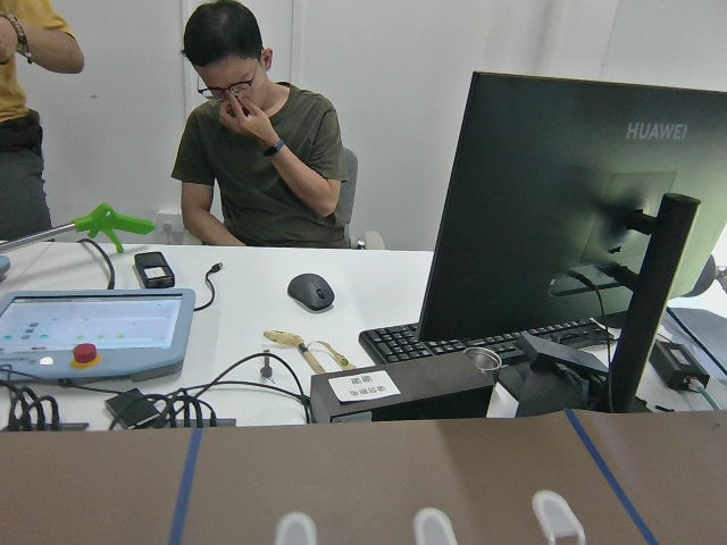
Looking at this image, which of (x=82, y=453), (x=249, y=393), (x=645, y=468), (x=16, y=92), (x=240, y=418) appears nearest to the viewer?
(x=82, y=453)

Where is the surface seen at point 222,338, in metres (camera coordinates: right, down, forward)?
(-0.229, 0.109, 0.841)

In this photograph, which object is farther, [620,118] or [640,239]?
[640,239]

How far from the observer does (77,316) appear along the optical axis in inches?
32.13

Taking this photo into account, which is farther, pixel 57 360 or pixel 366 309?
pixel 366 309

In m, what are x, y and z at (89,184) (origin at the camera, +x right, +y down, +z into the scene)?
(-1.164, -0.365, 2.216)

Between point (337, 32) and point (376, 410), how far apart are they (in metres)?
1.898

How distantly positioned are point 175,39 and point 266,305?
1.557m

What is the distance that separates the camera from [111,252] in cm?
108.3

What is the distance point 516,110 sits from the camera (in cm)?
52.2

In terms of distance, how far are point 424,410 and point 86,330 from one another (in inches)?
20.08

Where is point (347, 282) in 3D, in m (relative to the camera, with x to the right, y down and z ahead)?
(-0.036, 0.023, 1.063)

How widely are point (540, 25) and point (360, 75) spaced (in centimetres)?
73.1

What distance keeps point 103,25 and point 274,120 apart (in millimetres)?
1066

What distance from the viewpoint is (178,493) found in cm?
45.0

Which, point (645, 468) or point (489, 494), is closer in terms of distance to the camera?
point (489, 494)

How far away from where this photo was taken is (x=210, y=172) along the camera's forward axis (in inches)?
59.41

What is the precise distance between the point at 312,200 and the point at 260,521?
1074mm

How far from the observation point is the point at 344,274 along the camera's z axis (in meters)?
1.094

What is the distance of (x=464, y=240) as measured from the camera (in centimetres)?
58.2

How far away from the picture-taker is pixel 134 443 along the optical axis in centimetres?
49.5

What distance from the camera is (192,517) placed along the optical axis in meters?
0.429

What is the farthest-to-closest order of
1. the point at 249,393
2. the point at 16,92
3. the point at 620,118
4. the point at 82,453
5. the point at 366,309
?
the point at 16,92 > the point at 366,309 > the point at 249,393 > the point at 620,118 > the point at 82,453
